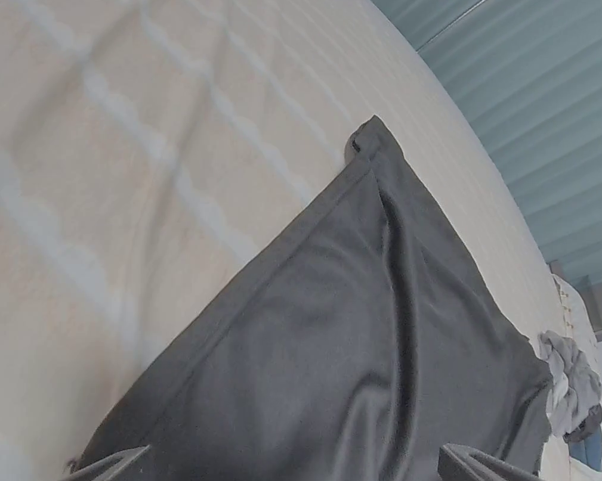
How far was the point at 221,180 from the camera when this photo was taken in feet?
0.583

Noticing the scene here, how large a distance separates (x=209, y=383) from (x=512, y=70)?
1665 mm

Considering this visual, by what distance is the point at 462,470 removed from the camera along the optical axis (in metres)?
0.063

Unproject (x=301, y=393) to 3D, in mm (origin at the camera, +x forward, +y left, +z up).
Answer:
(143, -1, -77)

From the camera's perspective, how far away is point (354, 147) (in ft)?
0.930

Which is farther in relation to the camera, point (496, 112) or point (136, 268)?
point (496, 112)

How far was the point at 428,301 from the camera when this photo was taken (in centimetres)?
26.9

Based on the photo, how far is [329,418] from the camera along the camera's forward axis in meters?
0.146

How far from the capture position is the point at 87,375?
0.306ft

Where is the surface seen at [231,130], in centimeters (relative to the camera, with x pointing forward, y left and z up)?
(20.3, 4.5, 7.4)

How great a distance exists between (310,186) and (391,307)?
10.7 centimetres

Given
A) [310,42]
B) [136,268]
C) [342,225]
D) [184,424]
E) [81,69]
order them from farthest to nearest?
[310,42]
[342,225]
[81,69]
[136,268]
[184,424]

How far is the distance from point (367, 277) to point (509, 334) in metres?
0.314

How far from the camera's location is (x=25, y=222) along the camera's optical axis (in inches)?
4.01

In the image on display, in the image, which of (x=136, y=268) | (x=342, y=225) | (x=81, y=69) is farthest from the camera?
(x=342, y=225)

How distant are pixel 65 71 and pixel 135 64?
0.045 metres

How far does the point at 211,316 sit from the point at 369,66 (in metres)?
0.505

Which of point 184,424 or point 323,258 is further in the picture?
point 323,258

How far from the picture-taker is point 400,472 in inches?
6.05

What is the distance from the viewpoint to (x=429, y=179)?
1.377 feet

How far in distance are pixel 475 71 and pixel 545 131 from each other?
1.380 feet

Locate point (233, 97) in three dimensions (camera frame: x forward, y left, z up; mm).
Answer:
(219, 48, 106)
